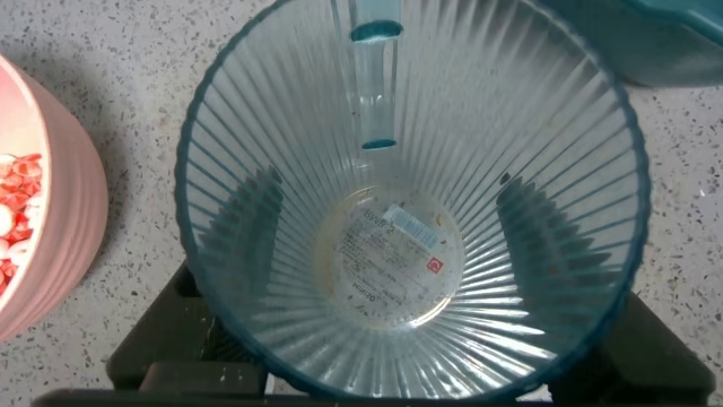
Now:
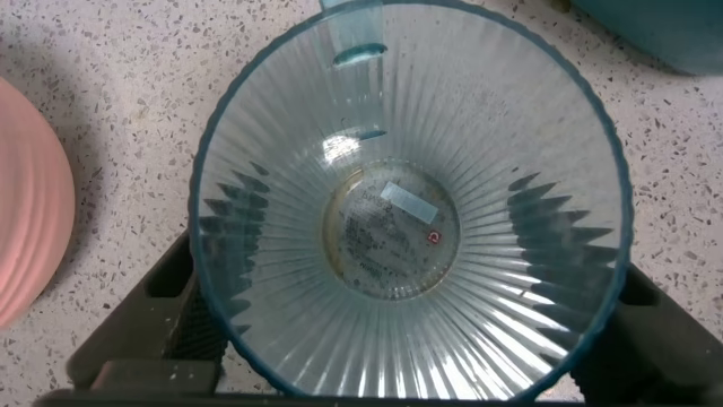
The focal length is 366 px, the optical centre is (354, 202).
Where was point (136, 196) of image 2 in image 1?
[159, 195]
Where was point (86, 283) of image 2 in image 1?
[115, 272]
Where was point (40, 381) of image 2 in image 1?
[76, 360]
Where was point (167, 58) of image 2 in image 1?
[186, 71]
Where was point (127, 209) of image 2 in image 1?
[151, 207]
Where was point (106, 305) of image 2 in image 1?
[134, 293]
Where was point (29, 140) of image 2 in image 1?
[76, 147]
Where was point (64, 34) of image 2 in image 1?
[92, 50]
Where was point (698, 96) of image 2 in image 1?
[656, 104]
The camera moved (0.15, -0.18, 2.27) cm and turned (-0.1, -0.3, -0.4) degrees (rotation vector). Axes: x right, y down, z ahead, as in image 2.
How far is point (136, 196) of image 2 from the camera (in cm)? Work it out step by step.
Match in image 1: (159, 195)
Lens distortion: small
With the camera's turn undone = (159, 195) rotated by (0.1, 0.3, 0.4) degrees = (162, 193)
Shift in x = 162 − 136 = 26 px
Pixels from centre = 162 − 354 = -192 px
Depth = (focal length × move right − pixels from centre × move ahead) ÷ shift = (366 × 0.15 − (-192) × 2.27) ÷ 26 = (54.9 − (-435.84)) ÷ 26 = 490.74 ÷ 26 = 18.9 cm
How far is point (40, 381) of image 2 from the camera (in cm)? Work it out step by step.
Match in image 1: (76, 360)
Lens distortion: small
With the camera's turn undone = (76, 360) rotated by (0.1, 0.3, 0.4) degrees = (78, 357)
Shift in x = 78 − 40 = 38 px
Pixels from centre = 78 − 354 = -276 px
Depth = (focal length × move right − pixels from centre × move ahead) ÷ shift = (366 × 0.15 − (-276) × 2.27) ÷ 38 = (54.9 − (-626.52)) ÷ 38 = 681.42 ÷ 38 = 17.9 cm
